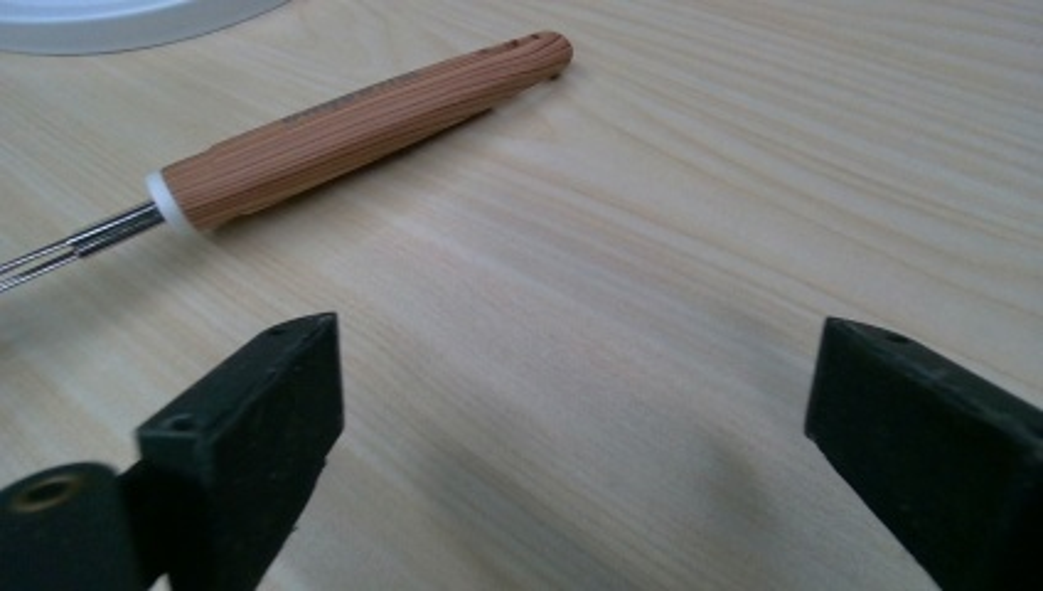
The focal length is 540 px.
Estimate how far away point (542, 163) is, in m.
0.157
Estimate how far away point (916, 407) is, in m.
0.067
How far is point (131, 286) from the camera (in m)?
0.140
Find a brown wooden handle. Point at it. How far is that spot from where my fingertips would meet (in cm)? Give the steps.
Where the fingertips would meet: at (563, 326), depth ≈ 11.2 cm
Brown wooden handle: at (328, 141), depth ≈ 14.0 cm
Forward = object depth − fingertip depth = 14.0 − 11.2 = 2.8 cm
Right of the fingertips ≈ -5.9 cm
Down from the fingertips ≈ -4.7 cm
Straight-line distance = √(forward² + right² + down²) = √(2.8² + (-5.9)² + (-4.7)²) = 8.0 cm
